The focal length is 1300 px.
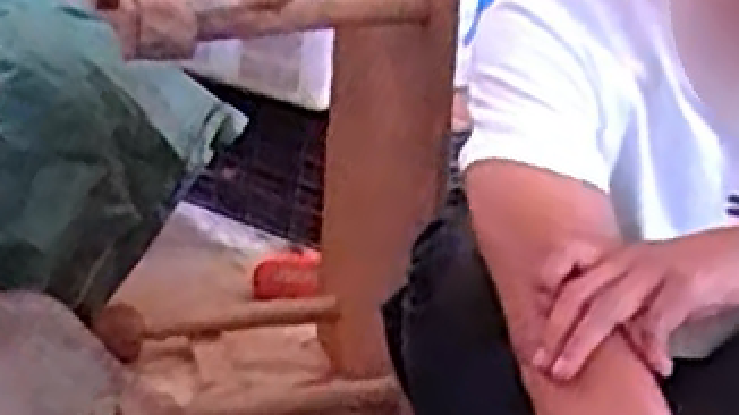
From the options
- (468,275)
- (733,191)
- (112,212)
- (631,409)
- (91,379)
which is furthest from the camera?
(112,212)

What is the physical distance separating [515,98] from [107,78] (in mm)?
678

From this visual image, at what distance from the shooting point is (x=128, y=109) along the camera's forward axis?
1504mm

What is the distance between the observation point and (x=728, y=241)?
85.2cm

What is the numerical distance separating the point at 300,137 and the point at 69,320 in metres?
0.590

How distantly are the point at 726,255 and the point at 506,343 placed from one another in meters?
0.158

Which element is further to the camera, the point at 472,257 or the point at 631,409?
the point at 472,257

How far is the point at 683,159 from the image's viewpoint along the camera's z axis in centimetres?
106.6

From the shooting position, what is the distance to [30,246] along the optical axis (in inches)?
57.48

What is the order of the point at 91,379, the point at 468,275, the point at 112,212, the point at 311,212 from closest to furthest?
the point at 468,275
the point at 91,379
the point at 112,212
the point at 311,212

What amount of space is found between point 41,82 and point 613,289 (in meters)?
0.837

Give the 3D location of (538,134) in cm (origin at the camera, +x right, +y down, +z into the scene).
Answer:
(12.1, -5.3, 96.0)

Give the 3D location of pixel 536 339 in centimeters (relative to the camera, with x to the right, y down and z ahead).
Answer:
(10.8, 8.6, 87.1)

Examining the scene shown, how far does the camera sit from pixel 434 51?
1276 millimetres

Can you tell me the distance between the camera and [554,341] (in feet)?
2.823

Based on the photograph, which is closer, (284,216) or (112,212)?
(112,212)

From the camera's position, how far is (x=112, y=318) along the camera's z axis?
5.254 feet

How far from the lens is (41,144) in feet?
4.737

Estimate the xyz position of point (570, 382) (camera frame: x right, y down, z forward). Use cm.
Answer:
(12.4, 10.9, 83.1)

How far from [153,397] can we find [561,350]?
2.267 ft

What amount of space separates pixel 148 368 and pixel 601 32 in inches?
30.87

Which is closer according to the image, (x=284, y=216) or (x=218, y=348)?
(x=218, y=348)

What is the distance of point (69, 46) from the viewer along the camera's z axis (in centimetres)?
151.4
